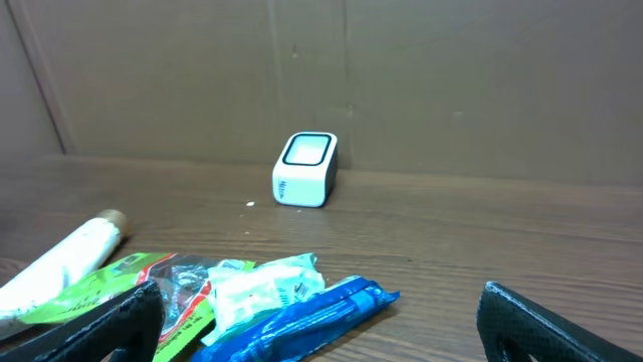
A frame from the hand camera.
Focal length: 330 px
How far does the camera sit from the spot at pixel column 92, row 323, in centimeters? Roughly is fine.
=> approx. 7 cm
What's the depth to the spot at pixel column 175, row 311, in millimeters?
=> approx. 328 mm
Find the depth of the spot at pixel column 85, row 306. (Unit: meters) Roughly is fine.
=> approx. 0.31 m
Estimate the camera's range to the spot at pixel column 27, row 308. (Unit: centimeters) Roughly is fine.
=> approx. 32 cm
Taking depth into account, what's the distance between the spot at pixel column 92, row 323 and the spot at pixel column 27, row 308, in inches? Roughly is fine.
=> approx. 14 in
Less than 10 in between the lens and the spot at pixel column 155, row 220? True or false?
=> false
